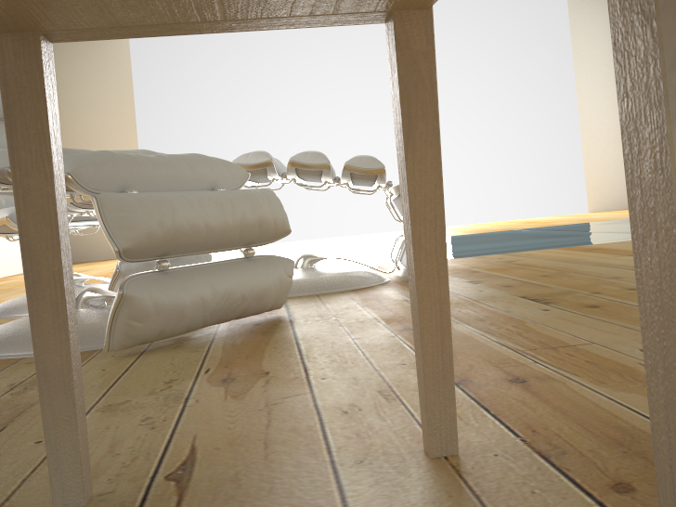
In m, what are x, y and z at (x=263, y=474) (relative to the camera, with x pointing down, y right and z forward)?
(0.19, -0.07, 0.74)

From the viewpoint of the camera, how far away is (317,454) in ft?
2.59

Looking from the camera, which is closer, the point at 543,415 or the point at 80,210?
the point at 543,415

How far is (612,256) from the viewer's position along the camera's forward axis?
106 inches

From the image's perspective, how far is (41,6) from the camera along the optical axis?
0.58m

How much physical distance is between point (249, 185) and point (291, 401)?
176 centimetres

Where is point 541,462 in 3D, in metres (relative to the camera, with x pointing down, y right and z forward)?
(0.17, 0.17, 0.69)

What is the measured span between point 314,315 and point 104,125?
677 cm

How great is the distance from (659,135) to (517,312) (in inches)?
52.7

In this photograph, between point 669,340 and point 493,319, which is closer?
point 669,340

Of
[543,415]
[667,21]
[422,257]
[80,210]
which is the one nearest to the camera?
[667,21]

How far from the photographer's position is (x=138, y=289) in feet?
5.00

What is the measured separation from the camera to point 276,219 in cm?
189

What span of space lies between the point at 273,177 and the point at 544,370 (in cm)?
151

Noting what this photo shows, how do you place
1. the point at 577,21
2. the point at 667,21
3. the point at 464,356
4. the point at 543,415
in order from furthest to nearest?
the point at 577,21
the point at 464,356
the point at 543,415
the point at 667,21

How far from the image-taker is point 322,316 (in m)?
1.86

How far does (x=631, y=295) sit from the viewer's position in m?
1.68

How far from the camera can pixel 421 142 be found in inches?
27.4

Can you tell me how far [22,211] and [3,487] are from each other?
283mm

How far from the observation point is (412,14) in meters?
0.68

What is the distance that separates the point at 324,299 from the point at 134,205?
80 cm

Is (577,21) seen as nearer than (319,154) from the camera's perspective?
No

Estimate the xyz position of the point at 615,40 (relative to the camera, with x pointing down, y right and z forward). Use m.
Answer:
(-0.09, 0.11, 0.32)
